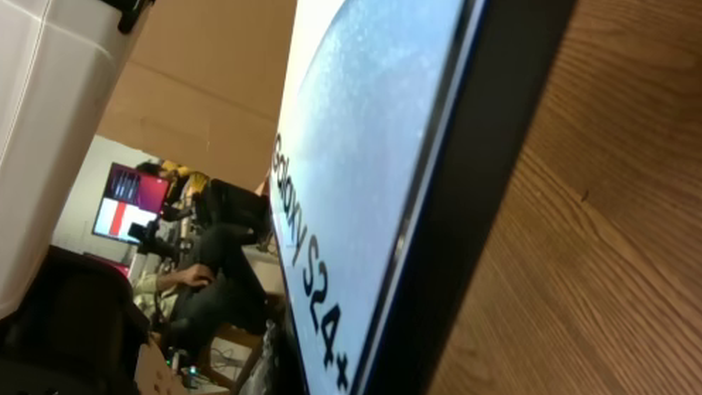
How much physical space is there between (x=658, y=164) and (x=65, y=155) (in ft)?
1.21

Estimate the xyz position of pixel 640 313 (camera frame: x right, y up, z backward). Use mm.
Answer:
(188, -76, -315)

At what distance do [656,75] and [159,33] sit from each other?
2.025 feet

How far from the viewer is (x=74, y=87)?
0.581 feet

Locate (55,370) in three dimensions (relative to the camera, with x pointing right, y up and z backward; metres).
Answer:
(-0.153, -0.090, -0.227)

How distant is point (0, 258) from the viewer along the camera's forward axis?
203mm

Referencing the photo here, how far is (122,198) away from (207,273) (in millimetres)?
870

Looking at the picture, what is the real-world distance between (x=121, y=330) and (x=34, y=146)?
0.461 ft

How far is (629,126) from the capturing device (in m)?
0.37

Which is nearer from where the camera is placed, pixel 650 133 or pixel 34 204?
pixel 34 204

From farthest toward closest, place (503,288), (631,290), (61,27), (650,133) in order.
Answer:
(503,288), (650,133), (631,290), (61,27)

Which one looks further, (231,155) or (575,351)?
(231,155)

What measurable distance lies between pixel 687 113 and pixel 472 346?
0.25 m

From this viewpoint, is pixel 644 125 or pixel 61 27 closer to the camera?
pixel 61 27

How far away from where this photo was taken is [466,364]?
43.2cm

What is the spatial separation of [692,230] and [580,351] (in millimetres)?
110

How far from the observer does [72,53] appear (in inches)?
6.71

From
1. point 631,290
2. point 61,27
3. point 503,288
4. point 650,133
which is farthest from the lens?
point 503,288

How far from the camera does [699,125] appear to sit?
1.054 ft

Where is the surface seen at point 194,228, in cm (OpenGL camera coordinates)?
(-91.2, -18.1, -261.6)

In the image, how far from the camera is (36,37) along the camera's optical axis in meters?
0.17

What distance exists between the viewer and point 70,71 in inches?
6.84

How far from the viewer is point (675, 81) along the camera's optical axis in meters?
0.35
